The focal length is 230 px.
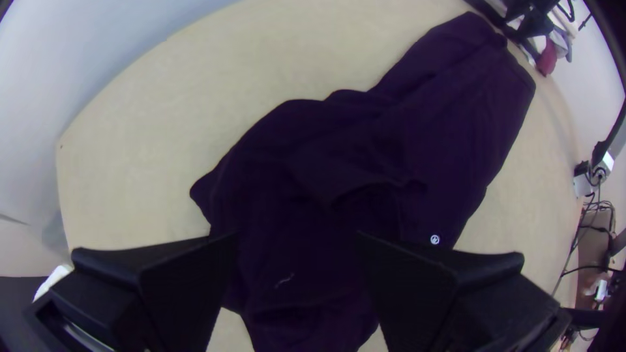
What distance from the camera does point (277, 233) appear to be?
0.178m

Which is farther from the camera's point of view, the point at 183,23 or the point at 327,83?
the point at 183,23

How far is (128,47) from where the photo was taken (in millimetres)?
246

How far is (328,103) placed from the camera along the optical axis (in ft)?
0.592

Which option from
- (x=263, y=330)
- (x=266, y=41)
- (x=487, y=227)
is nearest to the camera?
(x=263, y=330)

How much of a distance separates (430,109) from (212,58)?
26.8 cm

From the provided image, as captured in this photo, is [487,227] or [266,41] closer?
[487,227]

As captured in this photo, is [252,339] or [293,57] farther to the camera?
[293,57]

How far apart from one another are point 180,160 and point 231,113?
0.075 metres

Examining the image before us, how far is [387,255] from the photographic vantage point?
0.249 feet

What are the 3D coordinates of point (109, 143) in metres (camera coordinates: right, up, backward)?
(-0.262, 0.051, -0.229)

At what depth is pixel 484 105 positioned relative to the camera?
0.692ft

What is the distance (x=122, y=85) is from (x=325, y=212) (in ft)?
1.153

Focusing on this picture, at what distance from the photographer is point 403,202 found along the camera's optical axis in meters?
0.178

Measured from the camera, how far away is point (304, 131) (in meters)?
0.179

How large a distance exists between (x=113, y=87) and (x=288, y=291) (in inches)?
15.26

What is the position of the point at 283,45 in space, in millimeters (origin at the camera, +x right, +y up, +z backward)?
(-18, 172, -251)

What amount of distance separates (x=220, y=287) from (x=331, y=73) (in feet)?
0.794

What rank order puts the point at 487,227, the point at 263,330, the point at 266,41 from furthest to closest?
the point at 266,41
the point at 487,227
the point at 263,330

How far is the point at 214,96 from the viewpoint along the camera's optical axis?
236 mm

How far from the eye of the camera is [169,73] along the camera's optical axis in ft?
0.814

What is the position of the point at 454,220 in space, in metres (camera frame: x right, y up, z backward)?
(0.154, -0.040, -0.180)

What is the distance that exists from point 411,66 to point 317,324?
291 millimetres
